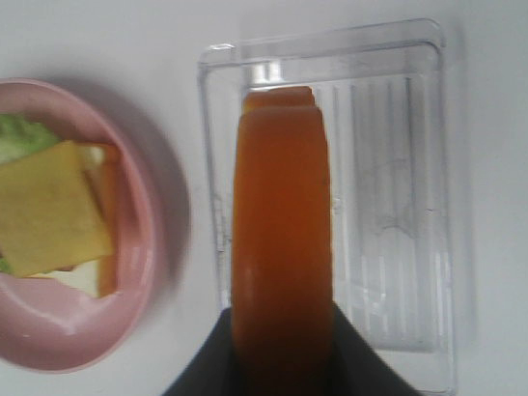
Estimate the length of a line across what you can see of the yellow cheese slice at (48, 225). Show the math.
Physical span: about 8.0 cm
Endpoints: (24, 157), (63, 266)
Apparent span = sqrt((63 - 24)^2 + (266 - 157)^2) = 116 px
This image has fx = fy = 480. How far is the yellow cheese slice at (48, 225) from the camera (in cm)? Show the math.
Distance = focal length * physical span / apparent span = 480 * 8.0 / 116 = 33.1 cm
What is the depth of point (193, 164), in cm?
33.5
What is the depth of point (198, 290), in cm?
34.6
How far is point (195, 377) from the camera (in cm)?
8.5
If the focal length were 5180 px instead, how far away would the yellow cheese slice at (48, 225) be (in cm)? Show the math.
Distance = focal length * physical span / apparent span = 5180 * 8.0 / 116 = 357.2 cm
